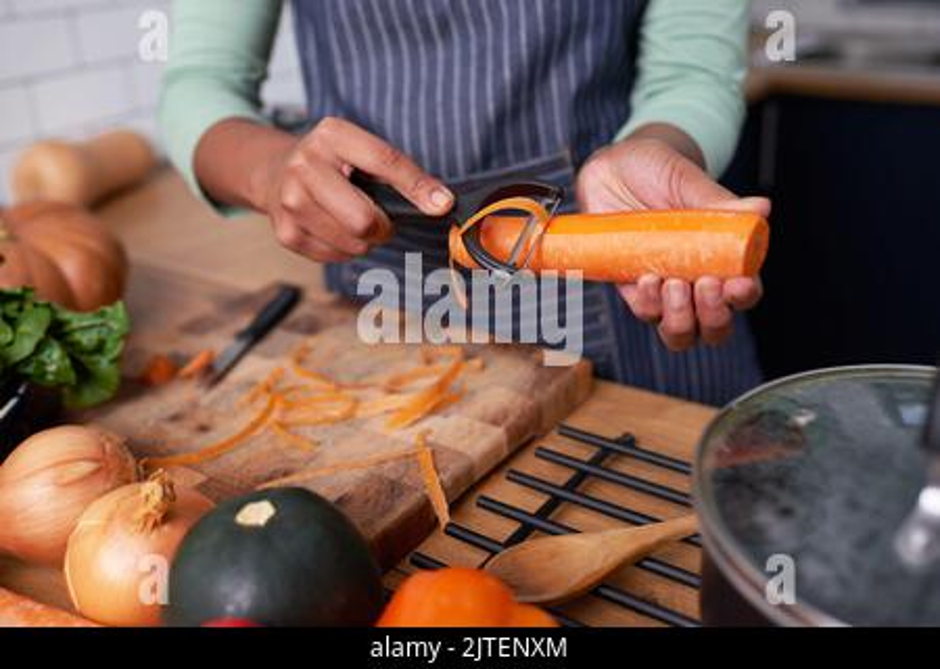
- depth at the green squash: 70.0cm.
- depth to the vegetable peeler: 91.1cm.
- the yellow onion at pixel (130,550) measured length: 8.4cm.
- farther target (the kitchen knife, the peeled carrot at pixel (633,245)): The kitchen knife.
